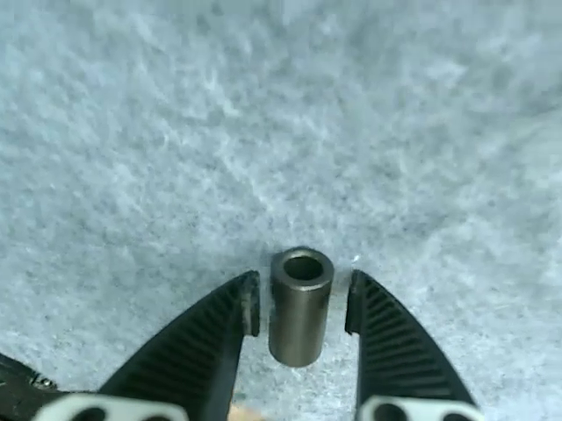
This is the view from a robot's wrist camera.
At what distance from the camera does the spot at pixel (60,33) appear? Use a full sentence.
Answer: The spot at pixel (60,33) has a depth from the camera of 3.5 inches.
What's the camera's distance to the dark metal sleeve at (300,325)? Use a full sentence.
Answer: Seen from the camera, the dark metal sleeve at (300,325) lies at a depth of 4.5 inches.
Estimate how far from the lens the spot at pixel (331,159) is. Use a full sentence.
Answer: From where the picture was taken, the spot at pixel (331,159) is about 3.9 inches away.
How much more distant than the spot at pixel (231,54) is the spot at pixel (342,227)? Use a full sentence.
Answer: The depth of the spot at pixel (342,227) exceeds that of the spot at pixel (231,54) by 0.9 inches.
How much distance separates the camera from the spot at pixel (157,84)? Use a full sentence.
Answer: Measured from the camera, the spot at pixel (157,84) is 3.7 inches away.
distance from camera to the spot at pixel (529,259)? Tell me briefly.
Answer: The spot at pixel (529,259) sits 4.3 inches from the camera.
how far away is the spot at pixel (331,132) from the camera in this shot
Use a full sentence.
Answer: From the viewpoint of this photo, the spot at pixel (331,132) is 3.8 inches away.
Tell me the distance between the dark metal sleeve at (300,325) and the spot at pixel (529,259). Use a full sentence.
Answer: The segment joining the dark metal sleeve at (300,325) and the spot at pixel (529,259) has a length of 2.6 inches.
